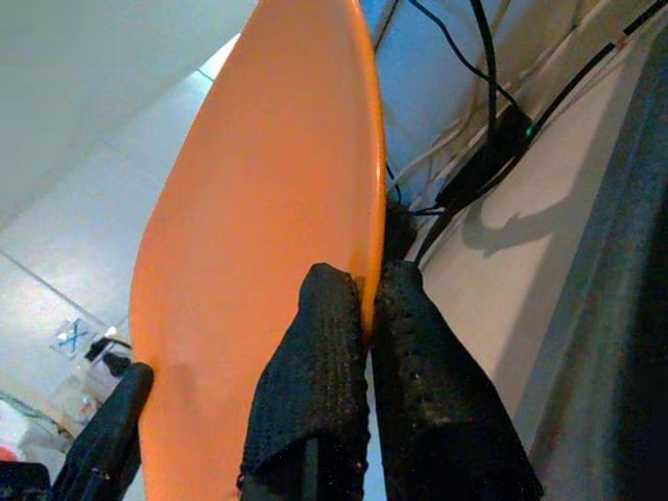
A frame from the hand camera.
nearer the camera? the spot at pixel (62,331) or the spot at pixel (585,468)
The spot at pixel (585,468)
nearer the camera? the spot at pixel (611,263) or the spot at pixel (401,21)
The spot at pixel (611,263)
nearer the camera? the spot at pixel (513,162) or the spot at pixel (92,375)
The spot at pixel (513,162)
